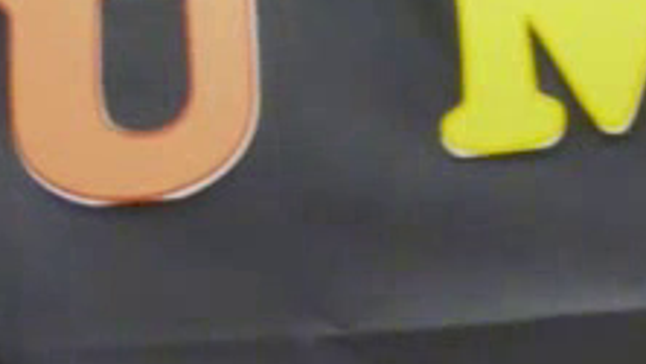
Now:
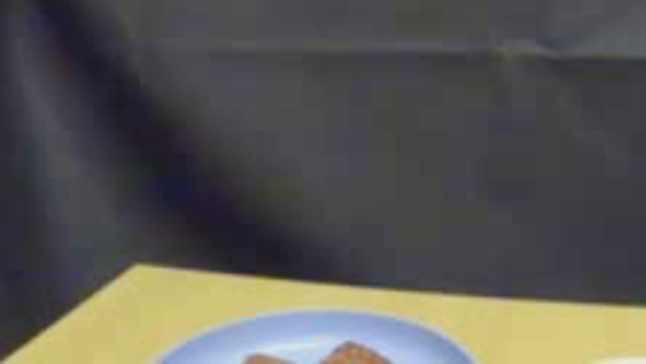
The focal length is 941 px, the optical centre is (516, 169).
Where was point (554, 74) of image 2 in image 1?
[342, 345]
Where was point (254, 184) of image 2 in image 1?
out of view
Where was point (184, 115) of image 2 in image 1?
out of view
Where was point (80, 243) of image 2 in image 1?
out of view
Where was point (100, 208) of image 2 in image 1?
out of view
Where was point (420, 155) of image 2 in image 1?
out of view
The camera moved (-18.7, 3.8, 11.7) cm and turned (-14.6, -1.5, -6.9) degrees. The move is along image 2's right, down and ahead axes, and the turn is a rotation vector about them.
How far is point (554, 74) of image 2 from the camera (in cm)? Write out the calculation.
Match in image 1: (342, 345)
Lens distortion: too large to triangulate
Estimated depth: about 79.4 cm
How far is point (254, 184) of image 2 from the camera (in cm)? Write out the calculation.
Match in image 1: out of view, so can't triangulate
Estimated depth: about 82.5 cm
